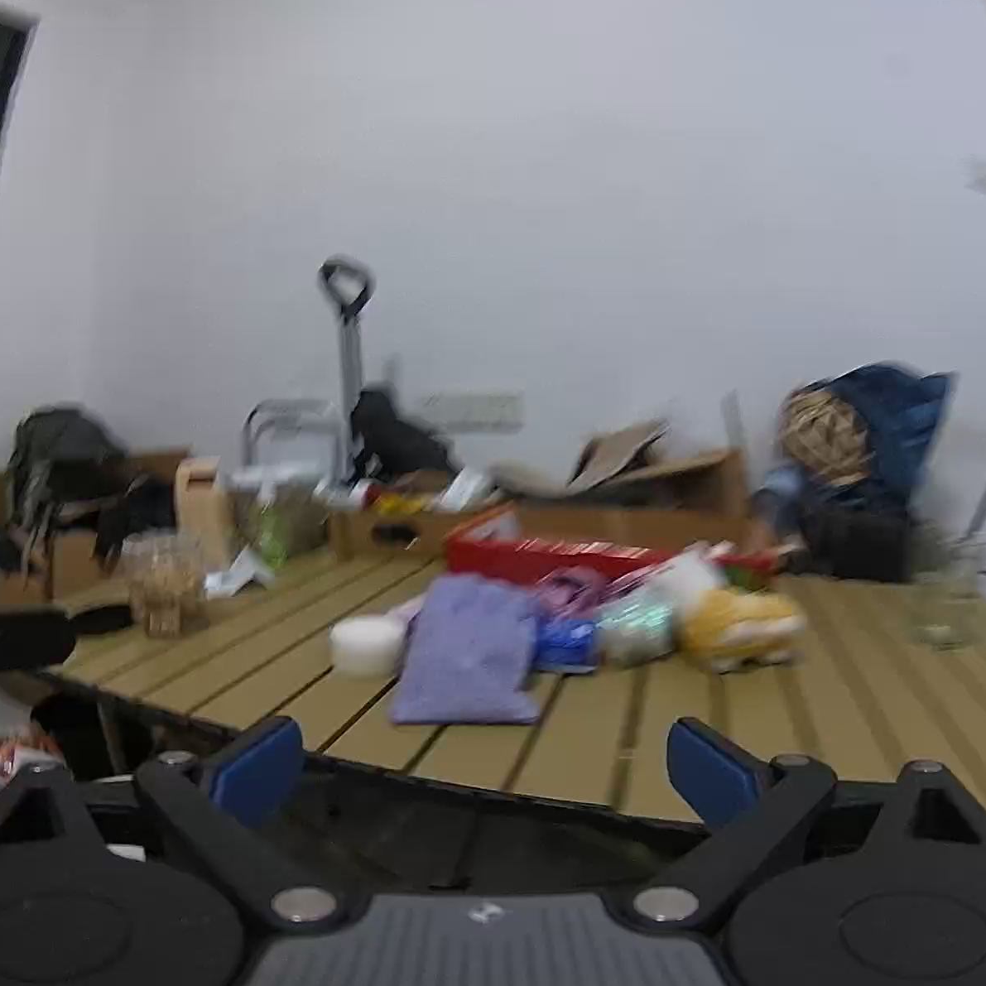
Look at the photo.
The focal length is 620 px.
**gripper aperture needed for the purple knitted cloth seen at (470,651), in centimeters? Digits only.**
8.9

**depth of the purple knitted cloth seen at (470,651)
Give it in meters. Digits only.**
0.411

